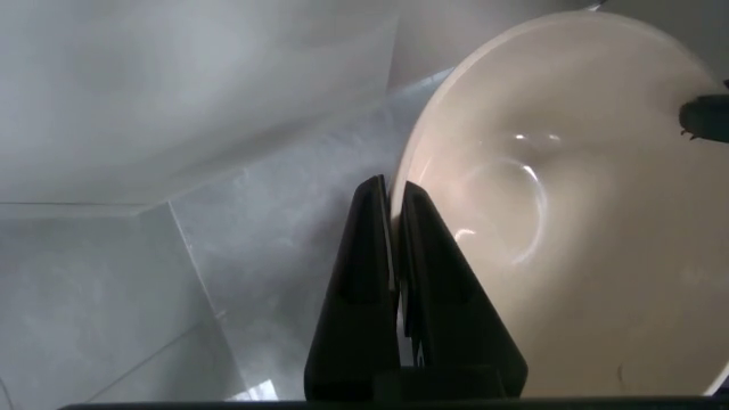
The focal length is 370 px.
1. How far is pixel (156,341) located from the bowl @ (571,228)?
55.7 cm
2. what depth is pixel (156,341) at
52.3 cm
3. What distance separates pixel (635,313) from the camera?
15.0 cm
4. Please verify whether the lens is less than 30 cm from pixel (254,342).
no
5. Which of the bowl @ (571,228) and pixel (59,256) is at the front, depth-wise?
the bowl @ (571,228)
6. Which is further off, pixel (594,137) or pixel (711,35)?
pixel (711,35)
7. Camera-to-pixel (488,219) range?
16.2 cm
